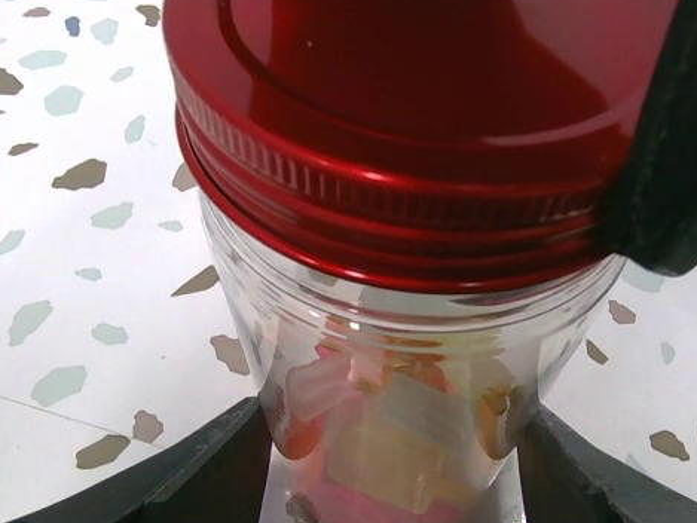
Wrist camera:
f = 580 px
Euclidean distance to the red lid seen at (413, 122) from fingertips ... 10.4 centimeters
